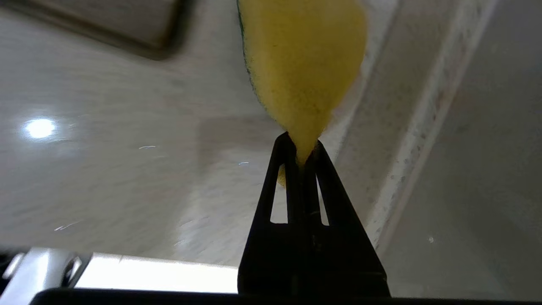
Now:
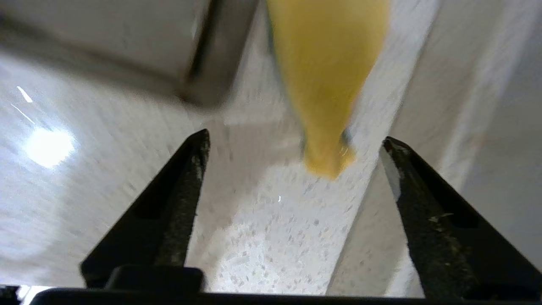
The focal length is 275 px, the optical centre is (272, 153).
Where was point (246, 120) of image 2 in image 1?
[198, 74]
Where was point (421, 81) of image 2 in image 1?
[395, 37]
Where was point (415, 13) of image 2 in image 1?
out of view
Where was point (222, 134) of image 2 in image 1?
[170, 89]
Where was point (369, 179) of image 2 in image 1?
[338, 145]
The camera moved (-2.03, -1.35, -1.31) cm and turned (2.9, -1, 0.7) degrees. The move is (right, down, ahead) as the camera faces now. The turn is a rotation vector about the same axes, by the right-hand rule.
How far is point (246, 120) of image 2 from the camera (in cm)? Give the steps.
In image 1: (198, 74)
Lens distortion: small
With the camera's turn undone = (198, 74) rotated by (-2.9, 1, -0.7) degrees = (203, 90)
Disparity in x = 203 − 246 = -43 px
Pixels from centre = 203 − 272 = -69 px
Depth = (focal length × move right − pixels from centre × move ahead) ÷ disparity = (275 × (-2.03) − (-69) × (-1.31)) ÷ (-43) = (-558.25 − 90.39) ÷ (-43) = -648.64 ÷ (-43) = 15.1 cm
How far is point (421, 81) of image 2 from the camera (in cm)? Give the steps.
In image 1: (395, 37)
Lens distortion: small
With the camera's turn undone = (395, 37) rotated by (-2.9, 1, -0.7) degrees = (397, 51)
Disparity in y = 51 − 81 = -30 px
Pixels from centre = 51 − 153 = -102 px
Depth = (focal length × move down − pixels from centre × move ahead) ÷ disparity = (275 × (-1.35) − (-102) × (-1.31)) ÷ (-30) = (-371.25 − 133.62) ÷ (-30) = -504.87 ÷ (-30) = 16.8 cm
